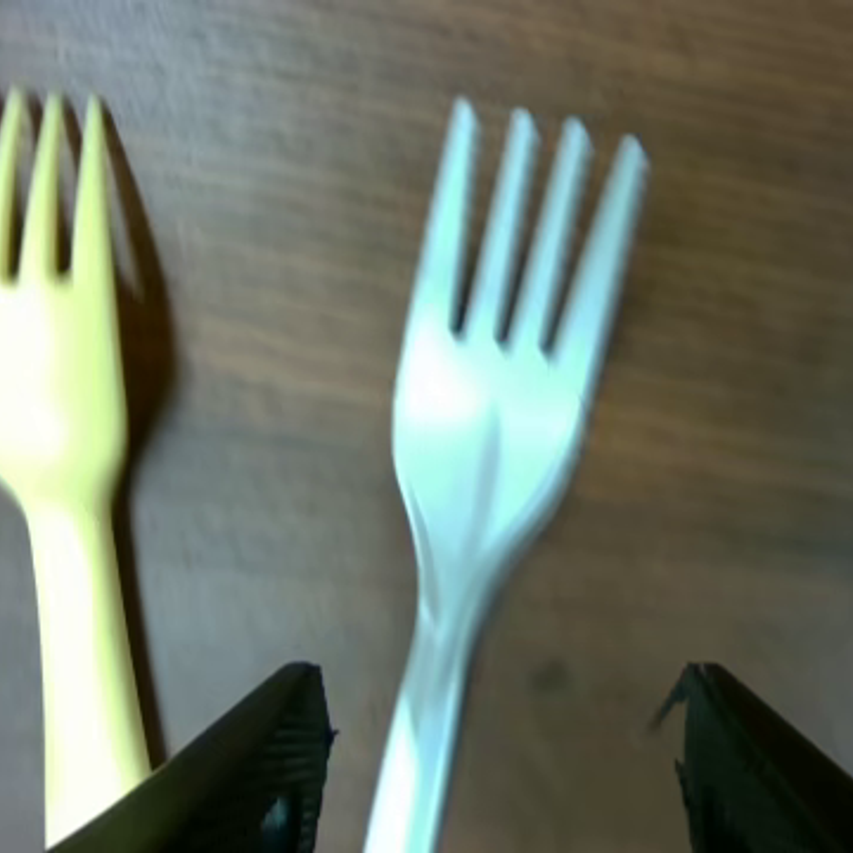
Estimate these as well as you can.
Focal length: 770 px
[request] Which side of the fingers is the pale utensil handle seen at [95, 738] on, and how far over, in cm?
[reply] 6.8 cm to the left
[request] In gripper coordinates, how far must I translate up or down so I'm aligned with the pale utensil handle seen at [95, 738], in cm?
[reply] 3.0 cm down
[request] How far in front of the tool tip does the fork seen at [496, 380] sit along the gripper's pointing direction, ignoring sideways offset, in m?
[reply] 0.030 m
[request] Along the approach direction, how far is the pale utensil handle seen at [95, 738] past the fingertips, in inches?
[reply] 0.8 in
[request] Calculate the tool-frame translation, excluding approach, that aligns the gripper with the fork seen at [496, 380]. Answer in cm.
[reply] 0.1 cm to the left; 3.0 cm up
